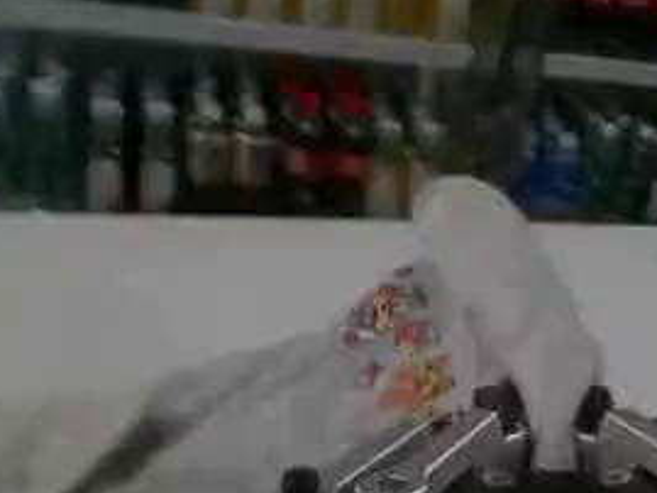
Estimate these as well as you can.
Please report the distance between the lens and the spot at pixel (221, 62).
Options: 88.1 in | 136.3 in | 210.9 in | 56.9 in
56.9 in
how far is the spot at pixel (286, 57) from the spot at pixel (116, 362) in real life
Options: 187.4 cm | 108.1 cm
108.1 cm
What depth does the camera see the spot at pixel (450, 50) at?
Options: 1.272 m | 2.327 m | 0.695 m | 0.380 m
1.272 m
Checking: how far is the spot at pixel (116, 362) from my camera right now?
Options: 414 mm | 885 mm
414 mm
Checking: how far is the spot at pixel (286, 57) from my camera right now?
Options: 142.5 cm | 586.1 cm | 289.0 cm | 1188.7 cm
142.5 cm
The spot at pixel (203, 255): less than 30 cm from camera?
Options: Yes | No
No
